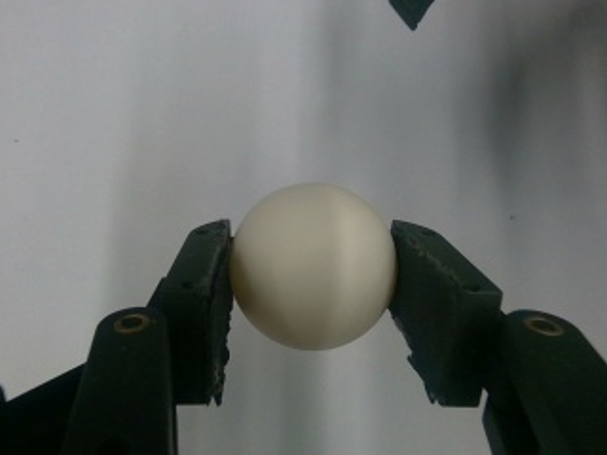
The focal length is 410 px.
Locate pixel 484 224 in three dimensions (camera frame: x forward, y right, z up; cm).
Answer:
(18.4, 7.8, 0.1)

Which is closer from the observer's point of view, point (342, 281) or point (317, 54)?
point (342, 281)

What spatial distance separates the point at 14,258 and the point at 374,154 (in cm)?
20.1

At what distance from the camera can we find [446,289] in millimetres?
70

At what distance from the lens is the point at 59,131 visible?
0.750 ft

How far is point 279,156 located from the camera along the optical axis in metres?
0.205

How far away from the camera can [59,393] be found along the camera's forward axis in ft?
0.196

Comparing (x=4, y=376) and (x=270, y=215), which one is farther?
(x=4, y=376)

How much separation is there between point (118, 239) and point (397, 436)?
161 millimetres

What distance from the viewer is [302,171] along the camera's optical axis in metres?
0.202

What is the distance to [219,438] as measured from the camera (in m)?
0.180

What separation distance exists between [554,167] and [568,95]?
0.034m

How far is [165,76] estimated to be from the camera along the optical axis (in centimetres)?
22.4

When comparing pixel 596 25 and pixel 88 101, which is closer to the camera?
pixel 596 25

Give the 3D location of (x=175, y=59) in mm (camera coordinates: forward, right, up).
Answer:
(226, -72, 94)

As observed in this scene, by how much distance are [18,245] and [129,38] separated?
0.134 m

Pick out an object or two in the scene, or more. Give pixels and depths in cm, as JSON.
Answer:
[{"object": "cream-white ball", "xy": [313, 264], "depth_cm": 7.6}]

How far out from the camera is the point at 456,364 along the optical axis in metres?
0.069
